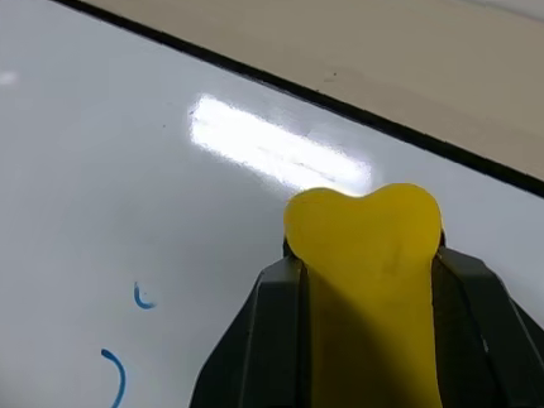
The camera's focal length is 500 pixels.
Give the 3D distance separating the spot at 17,260 and the whiteboard at 70,174.
4.0 centimeters
What is the true 3D distance from the spot at 296,226 to the spot at 201,61?
11.6 centimeters
how far the spot at 222,66 from the spot at 85,390
12.9 centimeters
Checking: how far is the spot at 114,228 from the spot at 68,250?
2.1 centimeters
Check whether the distance from the camera to the whiteboard at 70,174 exceeds 10 centimeters. Return a boolean.
True
Roughly how much farther back than the spot at 296,226 is the spot at 17,260?
10.7 centimeters
Find out if the spot at 201,61 is farther than 9 centimeters from the camera
Return a boolean.
True
